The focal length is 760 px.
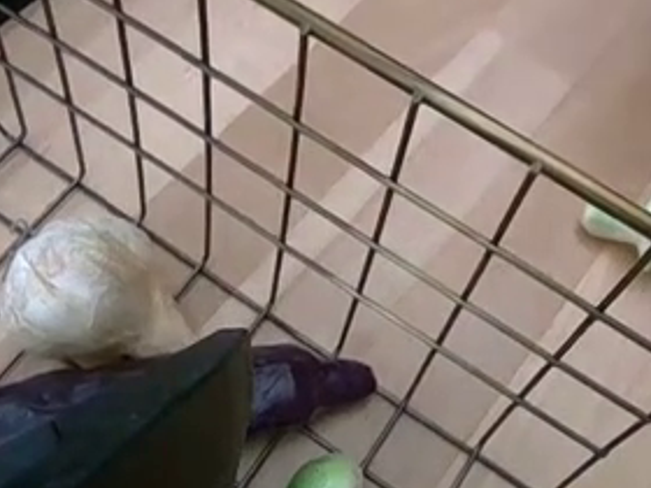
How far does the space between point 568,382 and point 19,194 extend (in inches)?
8.19

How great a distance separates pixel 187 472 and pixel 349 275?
190 mm

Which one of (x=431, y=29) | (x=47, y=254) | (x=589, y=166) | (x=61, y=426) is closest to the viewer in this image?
(x=61, y=426)

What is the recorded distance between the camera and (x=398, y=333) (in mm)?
264

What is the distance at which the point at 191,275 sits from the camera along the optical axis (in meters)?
0.274

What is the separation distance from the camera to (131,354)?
9.64 inches

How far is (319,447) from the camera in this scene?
0.248 metres

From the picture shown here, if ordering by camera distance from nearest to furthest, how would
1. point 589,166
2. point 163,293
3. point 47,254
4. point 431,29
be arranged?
point 47,254
point 163,293
point 589,166
point 431,29

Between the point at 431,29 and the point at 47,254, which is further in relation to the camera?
the point at 431,29

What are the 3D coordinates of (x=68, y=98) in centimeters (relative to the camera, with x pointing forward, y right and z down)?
(25.2, -8.1, -4.7)

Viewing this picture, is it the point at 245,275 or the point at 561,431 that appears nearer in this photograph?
the point at 561,431

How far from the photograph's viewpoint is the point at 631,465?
0.244 metres

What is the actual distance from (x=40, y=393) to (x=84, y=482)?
168 mm

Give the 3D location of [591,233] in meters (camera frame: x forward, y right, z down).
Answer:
(0.276, 0.101, -0.004)

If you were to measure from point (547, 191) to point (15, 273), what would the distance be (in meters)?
0.186

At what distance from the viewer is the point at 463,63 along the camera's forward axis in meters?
0.308

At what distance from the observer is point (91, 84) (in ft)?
1.001

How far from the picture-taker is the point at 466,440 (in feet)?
0.817

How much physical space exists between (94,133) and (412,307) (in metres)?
0.138

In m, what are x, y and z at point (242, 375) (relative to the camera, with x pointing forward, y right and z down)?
(0.105, -0.011, 0.018)

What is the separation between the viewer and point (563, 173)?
147mm

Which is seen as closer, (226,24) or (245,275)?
(245,275)

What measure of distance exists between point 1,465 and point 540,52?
287 mm
